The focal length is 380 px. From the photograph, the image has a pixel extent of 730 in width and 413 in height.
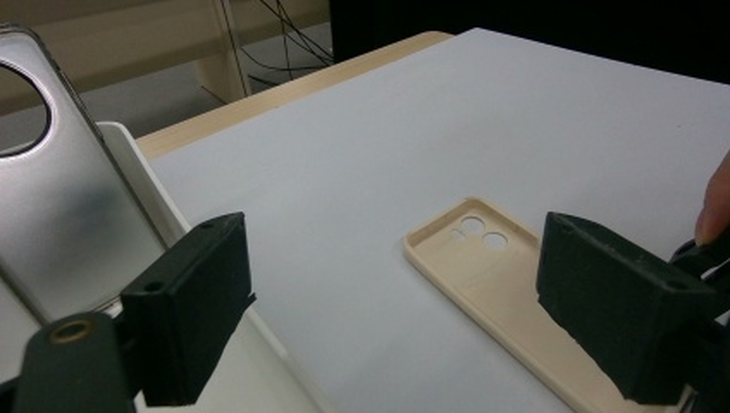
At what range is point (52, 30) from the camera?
1215 millimetres

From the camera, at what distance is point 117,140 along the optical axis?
9.06 inches

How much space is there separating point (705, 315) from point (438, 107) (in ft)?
1.285

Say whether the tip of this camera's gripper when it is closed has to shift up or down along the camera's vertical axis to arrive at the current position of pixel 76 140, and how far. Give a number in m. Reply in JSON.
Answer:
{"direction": "up", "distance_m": 0.046}

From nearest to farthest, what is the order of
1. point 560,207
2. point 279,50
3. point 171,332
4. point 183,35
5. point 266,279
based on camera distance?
point 171,332 < point 266,279 < point 560,207 < point 183,35 < point 279,50

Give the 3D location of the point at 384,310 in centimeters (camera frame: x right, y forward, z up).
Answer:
(1.3, 23.5, -6.5)

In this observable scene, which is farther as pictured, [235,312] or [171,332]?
[235,312]

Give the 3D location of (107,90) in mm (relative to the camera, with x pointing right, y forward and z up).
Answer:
(-1472, 2123, 668)

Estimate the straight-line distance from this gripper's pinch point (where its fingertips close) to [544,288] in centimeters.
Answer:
4.3

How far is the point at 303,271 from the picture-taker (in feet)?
0.857

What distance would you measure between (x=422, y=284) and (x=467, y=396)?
7.4 centimetres

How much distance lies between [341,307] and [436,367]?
68mm

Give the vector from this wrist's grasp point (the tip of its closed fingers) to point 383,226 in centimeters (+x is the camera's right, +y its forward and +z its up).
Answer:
(0.5, 17.8, -0.8)

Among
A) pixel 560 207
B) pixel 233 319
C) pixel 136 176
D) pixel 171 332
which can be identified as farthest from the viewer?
pixel 560 207

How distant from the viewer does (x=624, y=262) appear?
0.073 metres

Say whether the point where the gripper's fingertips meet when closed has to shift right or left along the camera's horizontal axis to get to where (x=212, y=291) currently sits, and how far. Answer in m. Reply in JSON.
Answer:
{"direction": "left", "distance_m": 0.041}

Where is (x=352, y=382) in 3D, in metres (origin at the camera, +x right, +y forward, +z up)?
(-0.007, 0.202, -0.096)

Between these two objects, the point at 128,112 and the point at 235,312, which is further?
the point at 128,112

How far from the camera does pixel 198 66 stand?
1.971 meters

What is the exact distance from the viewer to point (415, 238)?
0.908 feet

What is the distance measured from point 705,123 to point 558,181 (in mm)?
197

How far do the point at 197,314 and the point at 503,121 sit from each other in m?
0.395

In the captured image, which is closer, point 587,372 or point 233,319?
point 233,319

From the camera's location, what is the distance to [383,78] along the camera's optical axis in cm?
49.9

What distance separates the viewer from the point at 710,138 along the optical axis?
0.358m

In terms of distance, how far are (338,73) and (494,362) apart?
1.560ft

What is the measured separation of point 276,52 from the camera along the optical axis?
2217 mm
